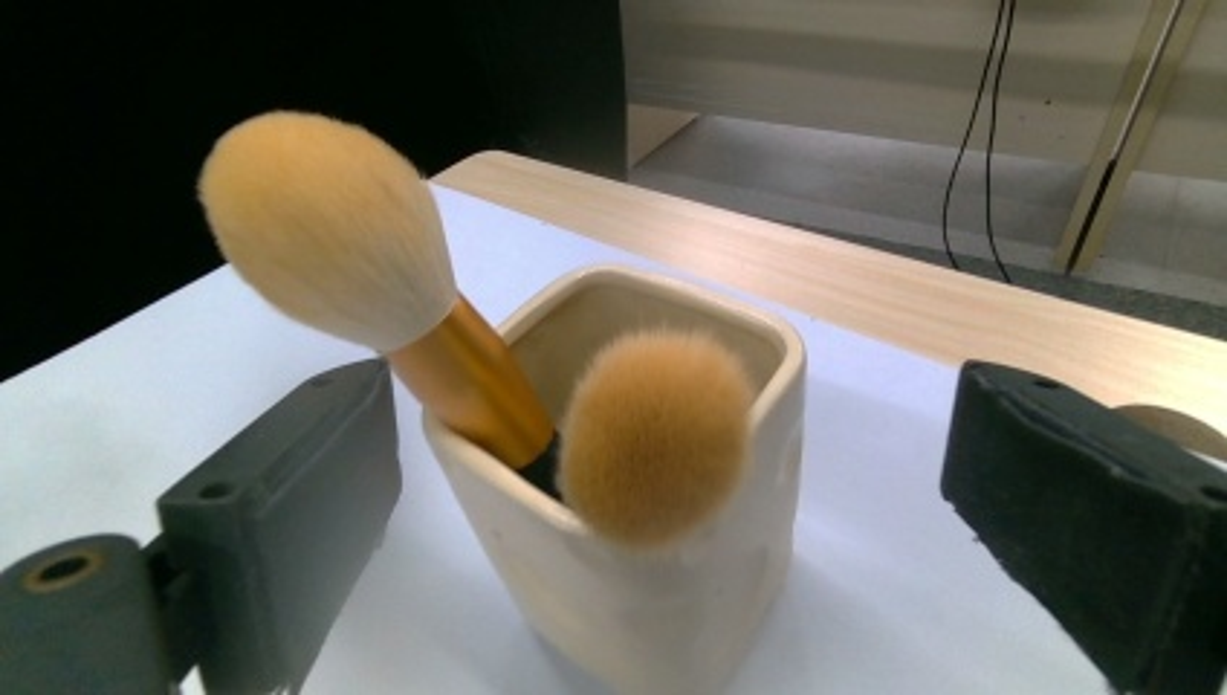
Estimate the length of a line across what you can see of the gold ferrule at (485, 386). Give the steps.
True span ≈ 2.2 cm
Opposite edges: (443, 421), (515, 362)
Span in pixels = √((515 − 443)² + (421 − 362)²) = 93 px
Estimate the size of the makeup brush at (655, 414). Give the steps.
True span ≈ 3.3 cm
Opposite edges: (648, 549), (660, 332)
Span in pixels = √((660 − 648)² + (549 − 332)²) = 217 px
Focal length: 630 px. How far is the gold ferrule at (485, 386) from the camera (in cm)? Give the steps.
Depth = focal length × true span ÷ span in pixels = 630 × 2.2 ÷ 93 = 14.9 cm
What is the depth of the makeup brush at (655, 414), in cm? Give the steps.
Depth = focal length × true span ÷ span in pixels = 630 × 3.3 ÷ 217 = 9.6 cm
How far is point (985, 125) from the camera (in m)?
1.205
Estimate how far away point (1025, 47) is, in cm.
109.4
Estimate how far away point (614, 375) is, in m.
0.095
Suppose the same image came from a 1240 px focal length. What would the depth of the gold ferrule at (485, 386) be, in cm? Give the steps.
Depth = focal length × true span ÷ span in pixels = 1240 × 2.2 ÷ 93 = 29.3 cm
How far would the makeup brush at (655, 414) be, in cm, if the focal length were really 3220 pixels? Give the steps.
Depth = focal length × true span ÷ span in pixels = 3220 × 3.3 ÷ 217 = 49.0 cm
